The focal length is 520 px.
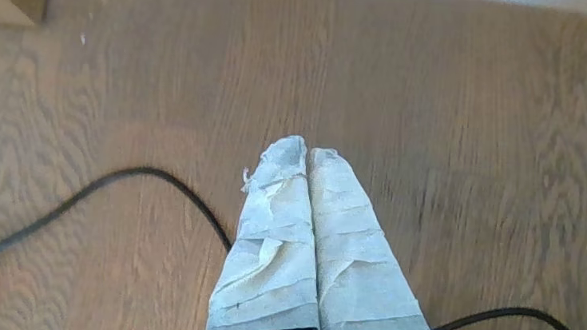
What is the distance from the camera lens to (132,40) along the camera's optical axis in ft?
2.182

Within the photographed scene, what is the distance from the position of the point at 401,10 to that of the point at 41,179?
1.672ft

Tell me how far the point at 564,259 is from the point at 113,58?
2.017 ft

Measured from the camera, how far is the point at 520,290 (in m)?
0.638

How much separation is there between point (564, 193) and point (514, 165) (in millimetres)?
68

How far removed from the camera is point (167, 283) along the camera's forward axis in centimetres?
62.4

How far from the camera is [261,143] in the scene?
65.1 cm

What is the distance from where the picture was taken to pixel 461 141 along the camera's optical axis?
0.662 meters

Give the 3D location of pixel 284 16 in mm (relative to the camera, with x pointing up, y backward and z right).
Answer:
(193, -677, -12)

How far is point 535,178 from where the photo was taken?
2.159 feet

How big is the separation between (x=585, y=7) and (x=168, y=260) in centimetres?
61.0

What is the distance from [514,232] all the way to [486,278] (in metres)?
0.066

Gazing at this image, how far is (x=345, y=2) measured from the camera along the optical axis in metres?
0.683

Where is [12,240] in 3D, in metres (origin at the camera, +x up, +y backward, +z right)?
(-0.096, -0.623, -0.355)

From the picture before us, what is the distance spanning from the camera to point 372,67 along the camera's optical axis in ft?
2.204

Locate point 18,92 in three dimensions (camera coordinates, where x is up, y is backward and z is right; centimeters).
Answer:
(9.5, -65.0, -35.9)

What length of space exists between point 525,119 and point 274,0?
1.155 ft

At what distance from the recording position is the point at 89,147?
0.644 metres
